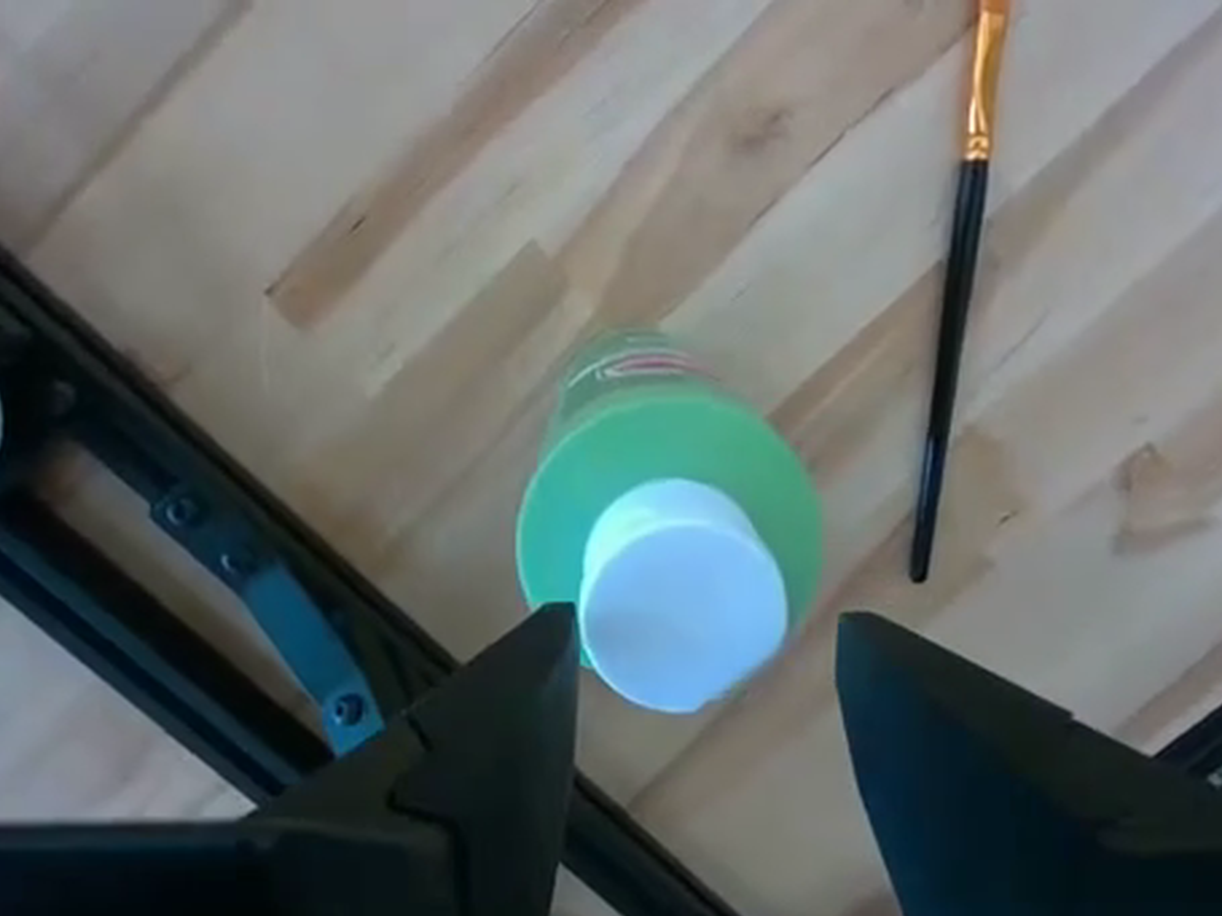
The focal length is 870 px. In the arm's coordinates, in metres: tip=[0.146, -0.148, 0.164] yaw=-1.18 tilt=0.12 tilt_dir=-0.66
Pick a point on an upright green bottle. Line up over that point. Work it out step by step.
Upright green bottle: at (664, 525)
Where the gripper would land: (711, 643)
Offset right in the image ≈ -0.005 m
Offset up in the image ≈ 0.016 m
Image right, in the arm's axes = (cos(yaw), sin(yaw)) = (cos(-1.18), sin(-1.18)) = (0.381, -0.925)
Image up, in the arm's axes = (-sin(yaw), cos(yaw)) = (0.925, 0.381)
Move = offset right · image right + offset up · image up = -0.005 · (0.381, -0.925) + 0.016 · (0.925, 0.381) = (0.013, 0.011) m
Goal = tip + move = (0.146, -0.148) + (0.013, 0.011) = (0.159, -0.137) m
Length of the move = √(0.013² + 0.011²) = 0.017 m
Lined up before moving (within 0.02 m)? 0.017 < 0.02, so yes
